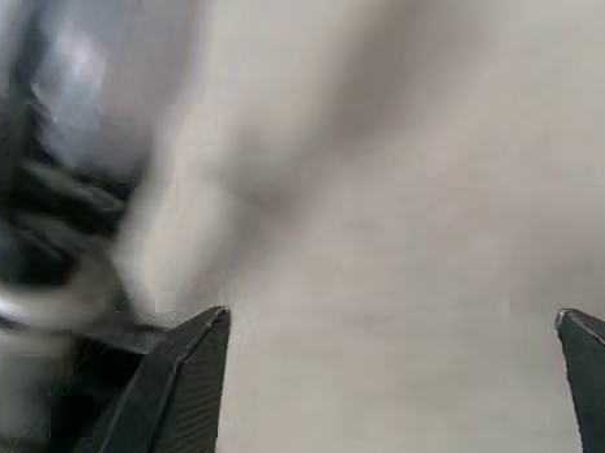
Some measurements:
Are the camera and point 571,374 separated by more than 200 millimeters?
No.
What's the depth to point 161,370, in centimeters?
Roughly 7.6 centimeters.
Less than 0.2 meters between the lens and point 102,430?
Yes.
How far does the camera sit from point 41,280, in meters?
Roughly 0.215 meters.
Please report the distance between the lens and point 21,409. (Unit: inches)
Roughly 9.8 inches.
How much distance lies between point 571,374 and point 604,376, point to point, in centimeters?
Roughly 1.4 centimeters.
